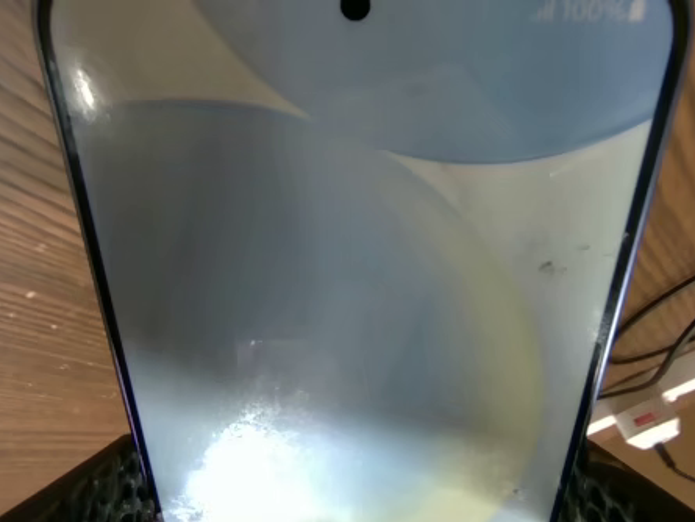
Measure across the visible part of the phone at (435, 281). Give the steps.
Physical size ≈ 7.4 cm
Endpoints: (96, 281), (625, 281)
Apparent size = 625 − 96 = 529 px
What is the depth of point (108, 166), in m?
0.064
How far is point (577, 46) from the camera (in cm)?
5.7
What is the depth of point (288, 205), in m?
0.066
